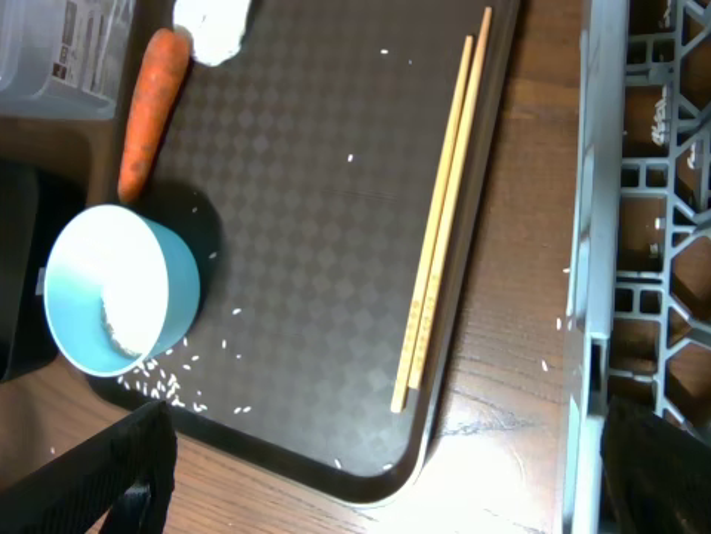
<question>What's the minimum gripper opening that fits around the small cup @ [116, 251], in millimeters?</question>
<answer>About 120 millimeters</answer>
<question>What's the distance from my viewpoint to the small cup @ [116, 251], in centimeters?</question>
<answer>About 37.1 centimeters</answer>
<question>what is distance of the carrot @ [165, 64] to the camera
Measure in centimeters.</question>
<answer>About 35.3 centimeters</answer>
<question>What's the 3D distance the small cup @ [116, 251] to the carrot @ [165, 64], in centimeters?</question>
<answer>About 14.6 centimeters</answer>
